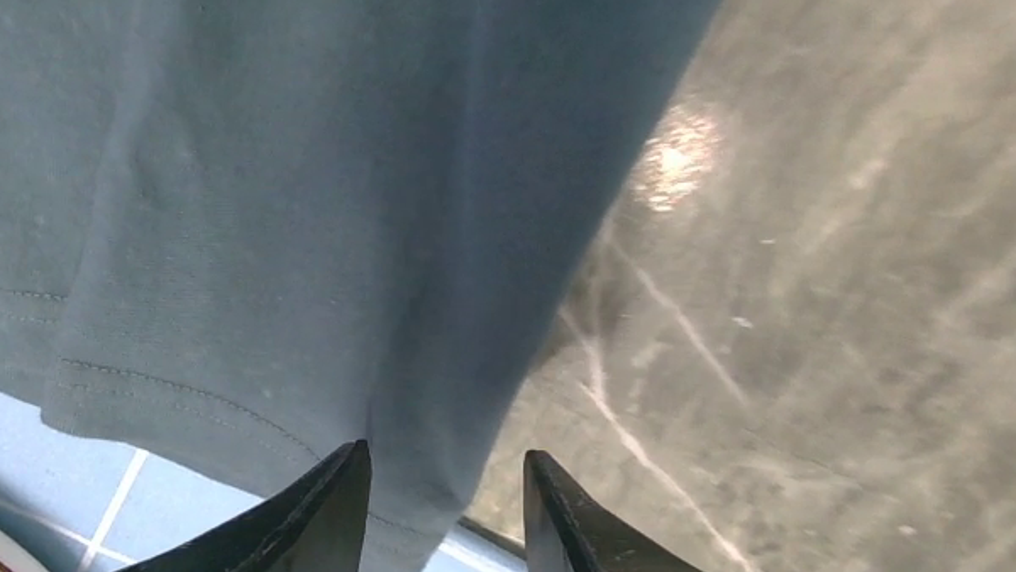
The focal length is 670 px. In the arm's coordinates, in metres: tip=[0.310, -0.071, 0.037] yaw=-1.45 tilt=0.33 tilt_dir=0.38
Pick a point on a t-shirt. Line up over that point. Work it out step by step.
T-shirt: at (265, 219)
Going straight down, the gripper lands at: (456, 409)
Gap right in the image ≈ -0.041 m
Gap up in the image ≈ 0.048 m
Image right, in the arm's axes = (cos(yaw), sin(yaw)) = (cos(-1.45), sin(-1.45)) = (0.121, -0.993)
Image up, in the arm's axes = (-sin(yaw), cos(yaw)) = (0.993, 0.121)
Move = gap right × image right + gap up × image up = -0.041 × (0.121, -0.993) + 0.048 × (0.993, 0.121) = (0.043, 0.047) m
Target = tip + move = (0.310, -0.071) + (0.043, 0.047) = (0.353, -0.024) m
Length of the move = √(0.043² + 0.047²) = 0.064 m
Lined up before the move (within 0.02 m)? 0.064 ≥ 0.02, so no
